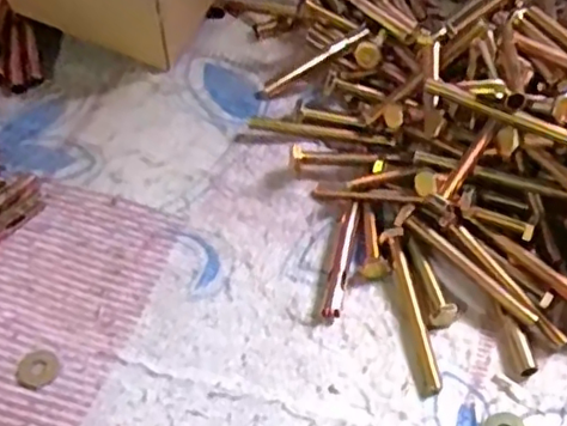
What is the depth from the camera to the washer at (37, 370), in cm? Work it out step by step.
Edges: (15, 370), (60, 370)
Actual size across the view ≈ 2.5 cm
Size in the image = 60 − 15 = 45 px
Focal length ≈ 710 px
Distance from the camera = focal length × actual size ÷ size in the image = 710 × 2.5 ÷ 45 = 39.4 cm
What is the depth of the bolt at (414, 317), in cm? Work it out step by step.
Edges: (390, 236), (432, 397)
Actual size across the view ≈ 9.8 cm
Size in the image = √((432 − 390)² + (397 − 236)²) = 166 px
Distance from the camera = focal length × actual size ÷ size in the image = 710 × 9.8 ÷ 166 = 41.9 cm
